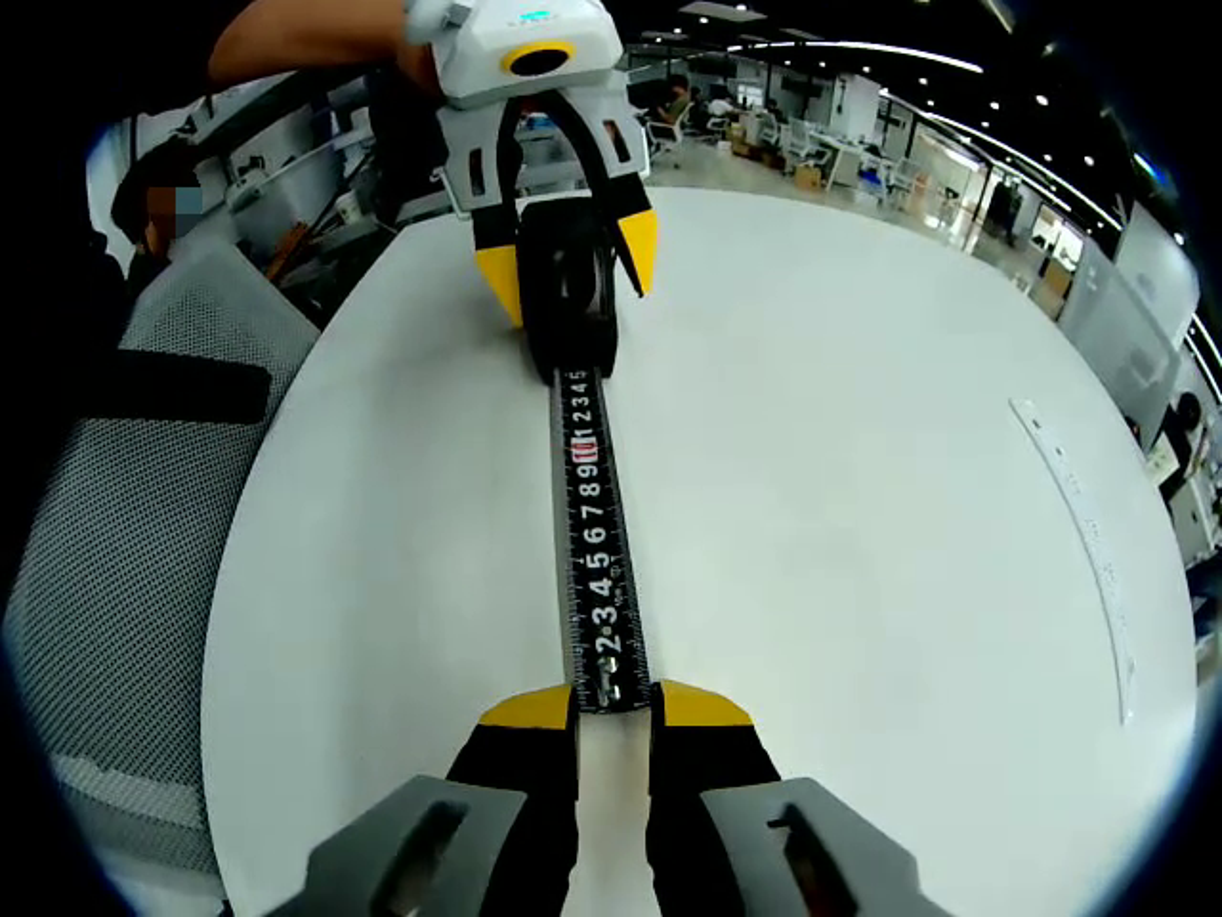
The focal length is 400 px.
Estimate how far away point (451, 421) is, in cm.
19.2
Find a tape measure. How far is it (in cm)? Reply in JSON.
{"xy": [604, 612], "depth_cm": 12.9}
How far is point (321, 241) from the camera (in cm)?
75.5
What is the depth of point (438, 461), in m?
0.179
